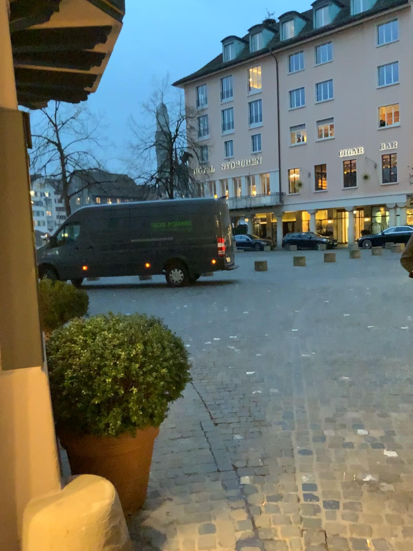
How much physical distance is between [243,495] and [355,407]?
153cm

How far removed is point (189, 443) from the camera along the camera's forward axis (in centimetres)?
319

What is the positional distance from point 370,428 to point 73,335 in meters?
2.21

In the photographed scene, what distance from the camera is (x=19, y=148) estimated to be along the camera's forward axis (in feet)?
5.73

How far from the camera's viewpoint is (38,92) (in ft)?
14.4

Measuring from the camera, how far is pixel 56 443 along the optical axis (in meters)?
1.94

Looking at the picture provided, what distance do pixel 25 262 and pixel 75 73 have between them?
3082 millimetres

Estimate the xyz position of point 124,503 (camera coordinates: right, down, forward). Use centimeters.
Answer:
(-41, 119, 233)

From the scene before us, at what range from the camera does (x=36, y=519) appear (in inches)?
66.2

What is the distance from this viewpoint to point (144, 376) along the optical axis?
219 cm

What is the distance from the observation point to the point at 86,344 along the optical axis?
2203mm

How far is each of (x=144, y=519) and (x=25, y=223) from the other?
1559 mm

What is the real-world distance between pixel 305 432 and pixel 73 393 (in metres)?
1.83

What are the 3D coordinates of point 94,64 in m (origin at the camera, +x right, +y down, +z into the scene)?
(-0.97, -1.79, 3.99)

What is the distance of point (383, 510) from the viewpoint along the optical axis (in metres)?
2.27

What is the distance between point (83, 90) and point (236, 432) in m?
3.45

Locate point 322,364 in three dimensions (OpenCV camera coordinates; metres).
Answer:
(1.24, 1.00, 4.86)

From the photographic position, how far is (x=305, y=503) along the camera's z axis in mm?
2373
